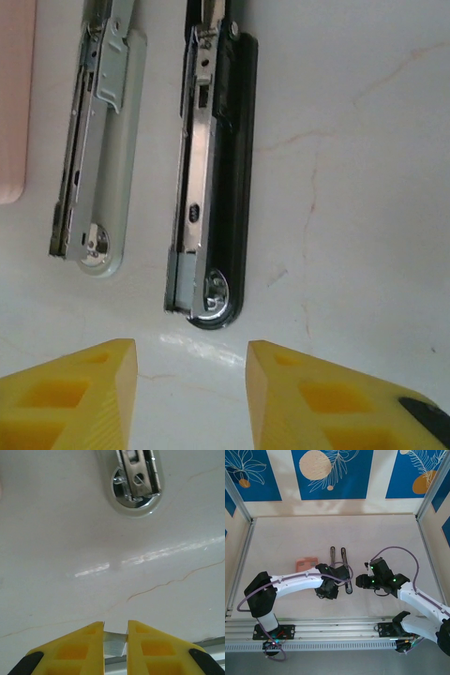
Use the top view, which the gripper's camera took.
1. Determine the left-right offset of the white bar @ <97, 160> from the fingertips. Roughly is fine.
The off-center distance of the white bar @ <97, 160> from the gripper centerline is 0.05 metres to the left.
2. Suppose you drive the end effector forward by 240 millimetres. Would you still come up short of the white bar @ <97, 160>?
No.
